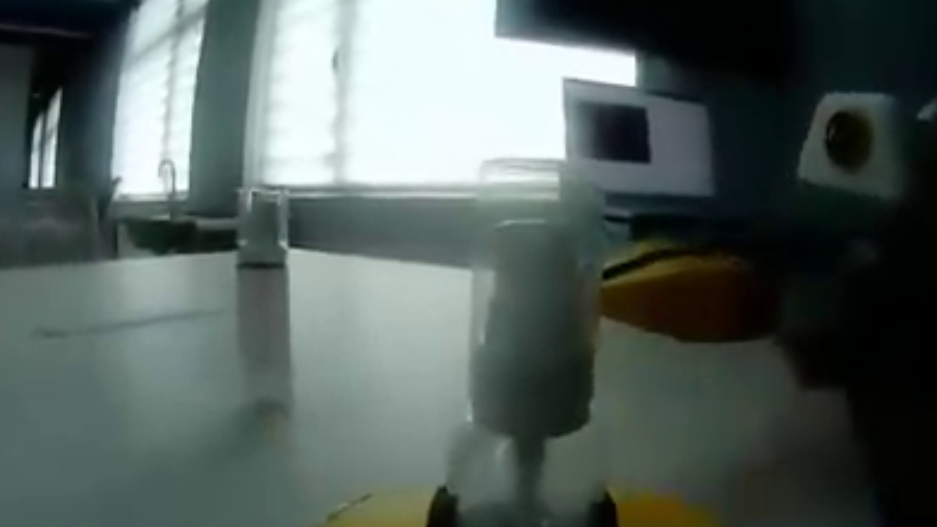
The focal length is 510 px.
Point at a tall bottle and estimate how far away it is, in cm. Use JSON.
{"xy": [526, 473], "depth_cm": 8.8}
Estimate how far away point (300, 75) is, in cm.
191.9
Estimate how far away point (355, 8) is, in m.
1.726
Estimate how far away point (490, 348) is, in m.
0.086
